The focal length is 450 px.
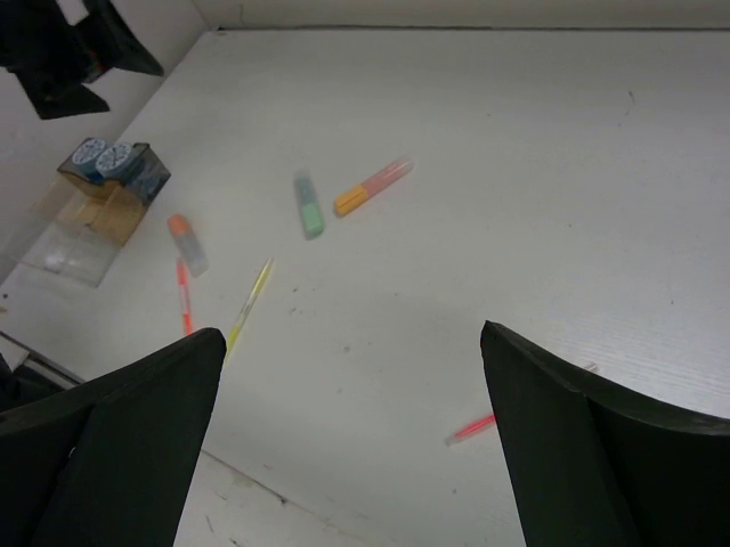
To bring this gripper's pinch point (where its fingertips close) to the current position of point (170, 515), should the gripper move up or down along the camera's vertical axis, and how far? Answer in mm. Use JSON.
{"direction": "down", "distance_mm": 41}

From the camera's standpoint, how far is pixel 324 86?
73.5 cm

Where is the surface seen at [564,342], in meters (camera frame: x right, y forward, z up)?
(0.188, 0.430, -0.063)

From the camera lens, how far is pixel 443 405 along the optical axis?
1.427ft

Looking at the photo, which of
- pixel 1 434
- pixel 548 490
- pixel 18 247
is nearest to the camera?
pixel 1 434

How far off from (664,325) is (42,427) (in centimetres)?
47.0

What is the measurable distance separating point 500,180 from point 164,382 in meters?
0.500

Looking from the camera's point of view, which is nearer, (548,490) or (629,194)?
(548,490)

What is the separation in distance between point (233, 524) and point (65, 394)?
41.3cm

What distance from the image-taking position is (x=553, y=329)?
1.438 ft

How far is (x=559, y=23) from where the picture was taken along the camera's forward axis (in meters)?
0.648

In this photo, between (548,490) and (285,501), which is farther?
(285,501)

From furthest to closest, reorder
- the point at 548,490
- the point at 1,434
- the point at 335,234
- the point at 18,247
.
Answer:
the point at 18,247 > the point at 335,234 > the point at 548,490 > the point at 1,434

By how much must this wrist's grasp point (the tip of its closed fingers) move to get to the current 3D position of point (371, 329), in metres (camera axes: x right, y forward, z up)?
(0.010, 0.347, -0.039)

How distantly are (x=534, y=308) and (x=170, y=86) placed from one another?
814 millimetres

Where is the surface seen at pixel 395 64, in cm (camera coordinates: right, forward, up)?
(4.4, 70.9, 33.6)

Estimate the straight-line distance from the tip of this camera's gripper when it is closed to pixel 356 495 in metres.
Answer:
0.326

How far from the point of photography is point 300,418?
470mm

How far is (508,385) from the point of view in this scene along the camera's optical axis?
11.8cm

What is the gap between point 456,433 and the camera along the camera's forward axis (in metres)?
0.419

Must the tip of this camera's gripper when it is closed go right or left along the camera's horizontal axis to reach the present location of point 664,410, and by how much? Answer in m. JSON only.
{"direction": "right", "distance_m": 0.054}

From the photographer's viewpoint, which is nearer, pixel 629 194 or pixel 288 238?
pixel 629 194

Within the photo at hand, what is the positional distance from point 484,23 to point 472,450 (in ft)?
2.073

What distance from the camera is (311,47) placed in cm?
80.2

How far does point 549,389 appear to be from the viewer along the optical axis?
8.9 cm

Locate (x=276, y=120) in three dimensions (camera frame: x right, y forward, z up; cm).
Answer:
(-14.7, 72.7, 25.4)
